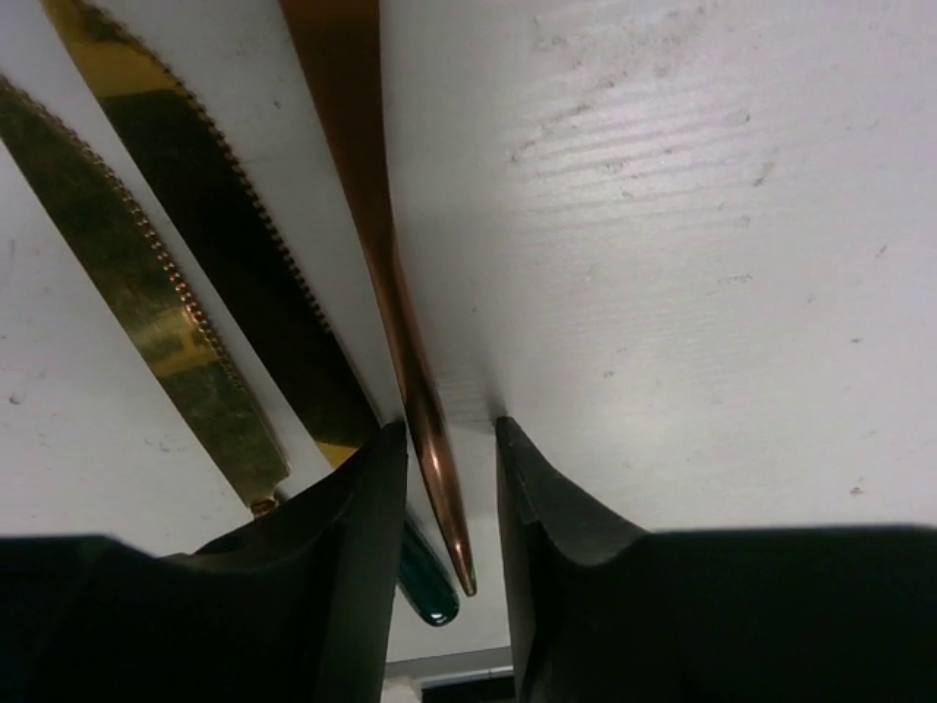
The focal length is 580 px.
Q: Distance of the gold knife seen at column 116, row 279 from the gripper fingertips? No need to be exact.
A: 8 cm.
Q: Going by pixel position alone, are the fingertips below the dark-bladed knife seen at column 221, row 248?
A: Yes.
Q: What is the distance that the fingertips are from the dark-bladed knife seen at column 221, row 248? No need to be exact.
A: 7 cm.
